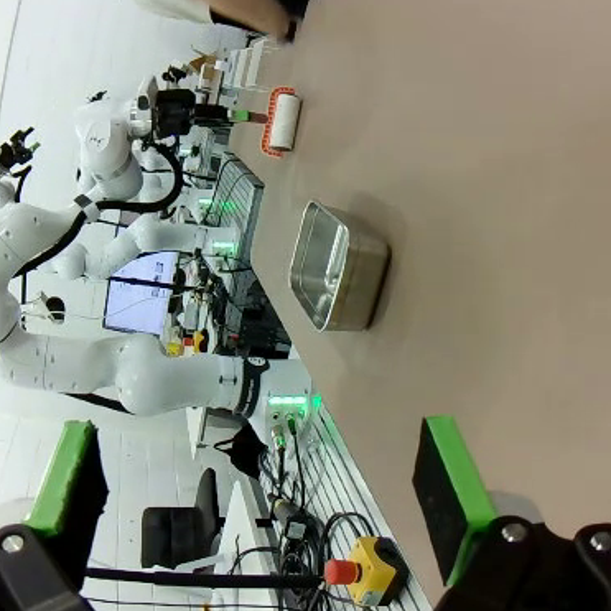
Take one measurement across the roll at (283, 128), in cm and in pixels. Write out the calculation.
Real size ≈ 10.7 cm
Edges: (279, 149), (290, 94)
Size in the image = √((290 - 279)² + (149 - 94)²) = 56 px
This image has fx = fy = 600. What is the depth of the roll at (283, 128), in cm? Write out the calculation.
Distance from the camera = focal length × real size / size in the image = 600 × 10.7 / 56 = 114.6 cm
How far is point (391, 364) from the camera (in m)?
0.612
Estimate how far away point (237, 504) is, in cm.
149.2
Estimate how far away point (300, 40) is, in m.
1.182
